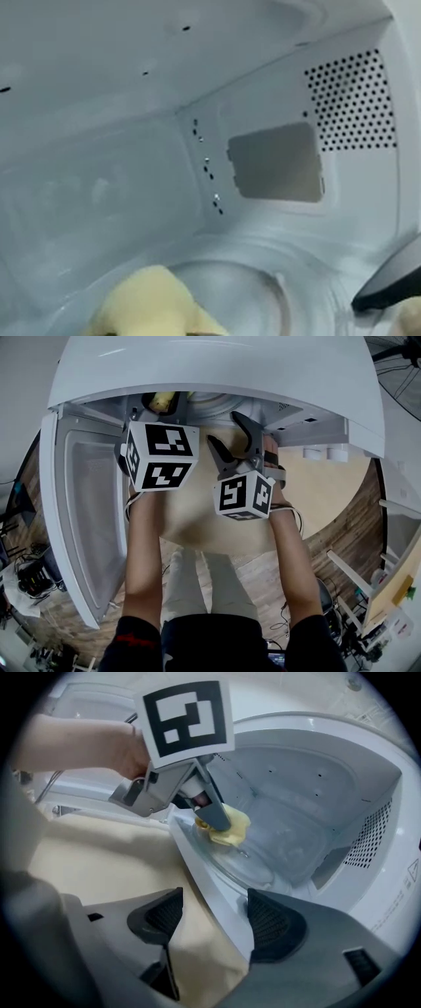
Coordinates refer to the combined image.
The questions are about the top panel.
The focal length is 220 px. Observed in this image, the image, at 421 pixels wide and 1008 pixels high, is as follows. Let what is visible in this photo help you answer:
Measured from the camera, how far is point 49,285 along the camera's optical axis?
19.4 centimetres

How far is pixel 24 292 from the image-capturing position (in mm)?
167

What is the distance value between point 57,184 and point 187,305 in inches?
8.36

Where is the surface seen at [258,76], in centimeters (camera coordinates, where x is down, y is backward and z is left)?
(-8.6, -21.7, -4.6)

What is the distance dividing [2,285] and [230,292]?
0.23 metres

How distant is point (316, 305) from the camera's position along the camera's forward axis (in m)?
0.14

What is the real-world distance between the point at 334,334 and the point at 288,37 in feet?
0.66

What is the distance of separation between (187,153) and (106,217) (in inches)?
5.73

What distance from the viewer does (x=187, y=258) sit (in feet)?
0.81

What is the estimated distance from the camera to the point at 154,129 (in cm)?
30.0

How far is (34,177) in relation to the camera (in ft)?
0.66

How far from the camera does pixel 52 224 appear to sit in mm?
210

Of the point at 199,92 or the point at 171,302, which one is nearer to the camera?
the point at 171,302

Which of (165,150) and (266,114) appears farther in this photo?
(165,150)

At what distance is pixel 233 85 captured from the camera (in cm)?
24.2

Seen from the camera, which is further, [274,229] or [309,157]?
[274,229]

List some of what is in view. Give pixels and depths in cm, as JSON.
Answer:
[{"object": "plate", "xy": [258, 292], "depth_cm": 17.2}]

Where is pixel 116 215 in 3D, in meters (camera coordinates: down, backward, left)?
(0.058, -0.263, 0.119)
